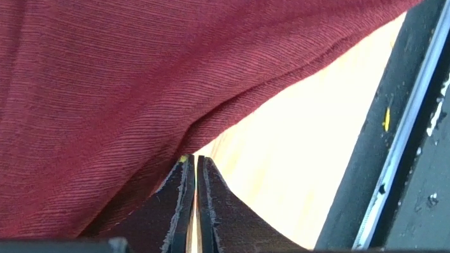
How far left or right of the fingertips is the cloth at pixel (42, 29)?
=> 5.5 centimetres to the left
How far away along the pointing direction is the cloth from the gripper fingertips?
=> 3.8 centimetres
